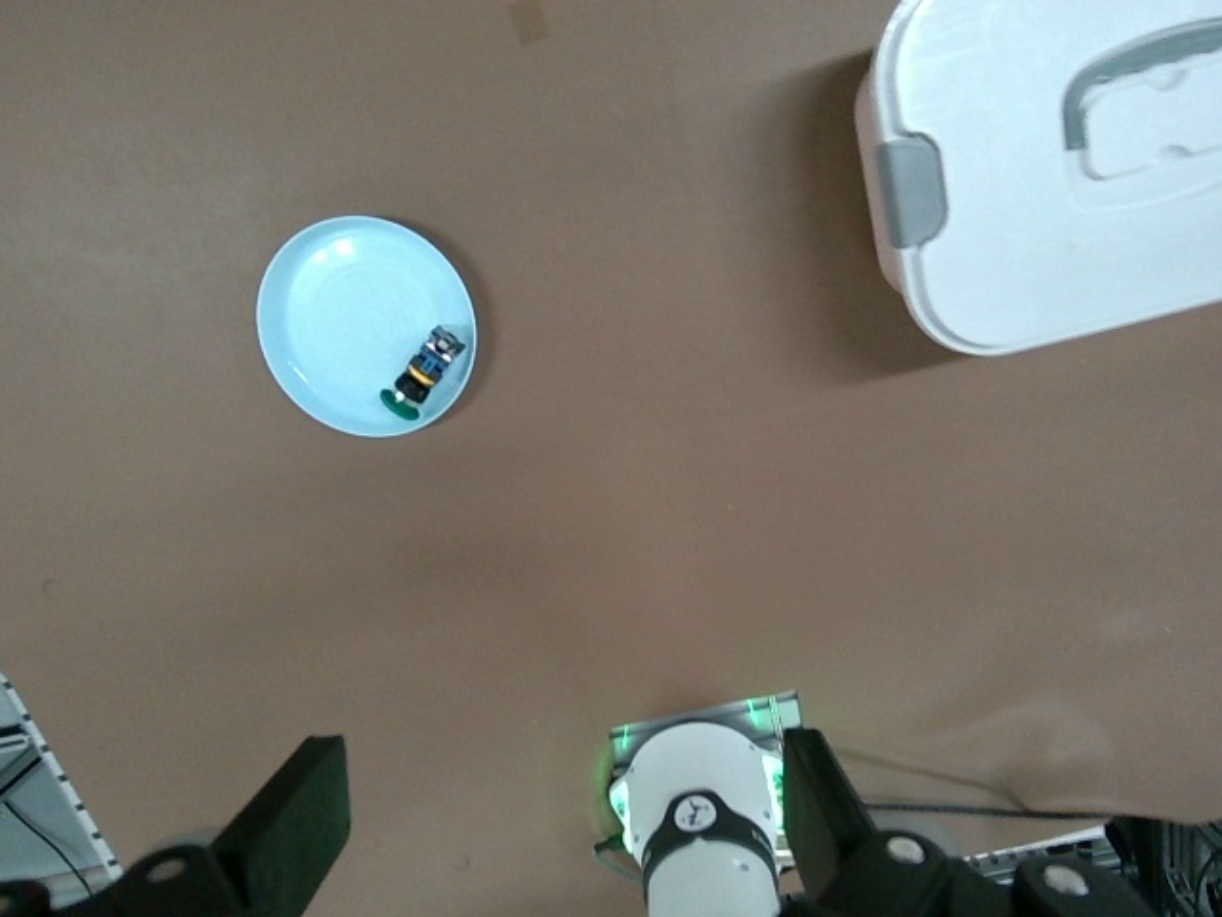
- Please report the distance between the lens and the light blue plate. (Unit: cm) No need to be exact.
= 63
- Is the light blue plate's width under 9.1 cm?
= No.
